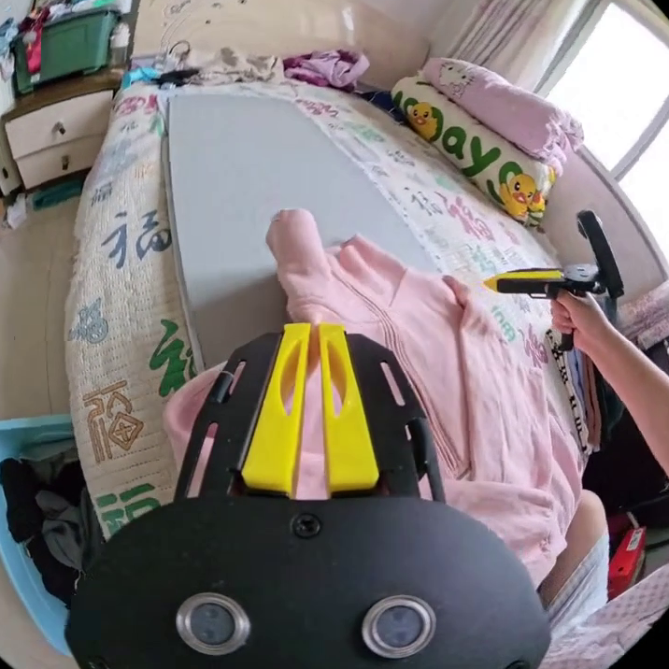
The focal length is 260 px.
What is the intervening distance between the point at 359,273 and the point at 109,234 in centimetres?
39.5

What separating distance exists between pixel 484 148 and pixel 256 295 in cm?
120.4

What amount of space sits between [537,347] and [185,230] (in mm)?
785

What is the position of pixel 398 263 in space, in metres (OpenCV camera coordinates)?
(0.101, -0.109, 0.395)

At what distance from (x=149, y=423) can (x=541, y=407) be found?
0.624 m

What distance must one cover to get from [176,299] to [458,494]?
1.374 feet

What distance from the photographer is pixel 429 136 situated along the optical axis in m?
1.049

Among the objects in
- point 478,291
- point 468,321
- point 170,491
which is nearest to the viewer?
point 170,491

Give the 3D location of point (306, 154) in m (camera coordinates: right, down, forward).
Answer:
(-0.063, -0.436, 0.544)

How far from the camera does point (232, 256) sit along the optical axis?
0.331 meters

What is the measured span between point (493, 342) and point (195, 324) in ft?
1.580

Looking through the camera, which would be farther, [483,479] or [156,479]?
[483,479]

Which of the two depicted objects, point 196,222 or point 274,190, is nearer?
point 196,222

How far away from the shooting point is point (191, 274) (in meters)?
0.294

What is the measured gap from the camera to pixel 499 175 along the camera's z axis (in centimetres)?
87.8

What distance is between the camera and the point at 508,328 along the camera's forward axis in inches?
20.82

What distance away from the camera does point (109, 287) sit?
10.52 inches

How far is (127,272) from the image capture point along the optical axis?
11.16 inches

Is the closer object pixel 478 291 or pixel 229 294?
pixel 229 294

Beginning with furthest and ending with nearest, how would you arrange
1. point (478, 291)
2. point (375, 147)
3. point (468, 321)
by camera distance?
point (375, 147) > point (478, 291) > point (468, 321)

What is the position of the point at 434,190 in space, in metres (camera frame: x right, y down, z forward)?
(0.328, -0.457, 0.735)

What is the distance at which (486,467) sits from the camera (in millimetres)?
306

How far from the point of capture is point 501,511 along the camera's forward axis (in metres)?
0.272
